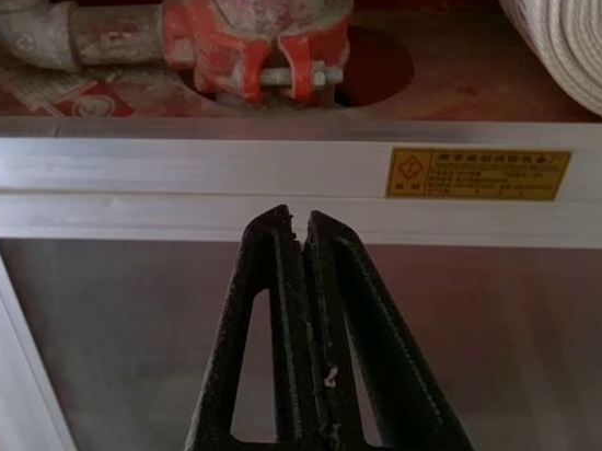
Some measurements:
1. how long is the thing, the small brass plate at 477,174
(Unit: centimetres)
9.0 centimetres.
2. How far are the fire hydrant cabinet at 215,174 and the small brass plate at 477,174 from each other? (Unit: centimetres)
13.7 centimetres.
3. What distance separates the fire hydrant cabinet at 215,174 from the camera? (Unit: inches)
15.0 inches.
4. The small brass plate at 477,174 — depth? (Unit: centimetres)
36.6 centimetres.
